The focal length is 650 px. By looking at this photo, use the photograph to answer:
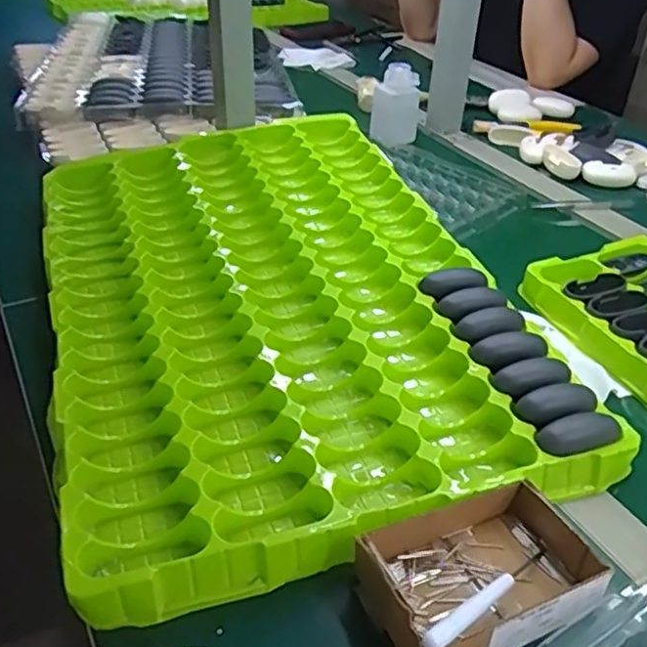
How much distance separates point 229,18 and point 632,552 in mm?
664

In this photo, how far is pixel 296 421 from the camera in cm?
45.7

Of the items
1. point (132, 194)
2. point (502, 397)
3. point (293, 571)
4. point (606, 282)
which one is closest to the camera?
point (293, 571)

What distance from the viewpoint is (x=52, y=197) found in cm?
70.8

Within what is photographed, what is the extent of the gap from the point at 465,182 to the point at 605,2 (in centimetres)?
57.3

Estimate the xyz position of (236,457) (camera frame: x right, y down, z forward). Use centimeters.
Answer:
(-6.1, 9.4, 45.9)

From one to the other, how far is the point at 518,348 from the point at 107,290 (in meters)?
0.370

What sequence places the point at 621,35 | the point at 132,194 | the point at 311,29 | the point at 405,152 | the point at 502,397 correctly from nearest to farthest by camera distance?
the point at 502,397
the point at 132,194
the point at 405,152
the point at 621,35
the point at 311,29

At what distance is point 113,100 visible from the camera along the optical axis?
92.2 cm

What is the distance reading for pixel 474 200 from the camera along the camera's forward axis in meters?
0.813

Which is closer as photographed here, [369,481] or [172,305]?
[369,481]

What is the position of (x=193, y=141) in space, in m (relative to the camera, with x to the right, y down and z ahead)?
(-0.163, -0.228, 0.815)

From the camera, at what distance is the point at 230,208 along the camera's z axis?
72.1cm

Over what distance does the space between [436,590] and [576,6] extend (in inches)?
44.28

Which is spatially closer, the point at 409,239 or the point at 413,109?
the point at 409,239

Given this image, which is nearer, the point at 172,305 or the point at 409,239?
the point at 172,305

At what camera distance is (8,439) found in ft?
5.202

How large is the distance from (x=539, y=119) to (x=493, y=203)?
1.142 feet

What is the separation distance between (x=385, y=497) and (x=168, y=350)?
199mm

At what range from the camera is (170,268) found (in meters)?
0.634

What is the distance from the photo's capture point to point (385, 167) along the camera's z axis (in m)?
0.758

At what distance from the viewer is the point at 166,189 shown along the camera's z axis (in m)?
0.742

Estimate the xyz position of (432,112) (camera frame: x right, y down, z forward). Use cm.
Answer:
(16.9, -32.6, 100.7)
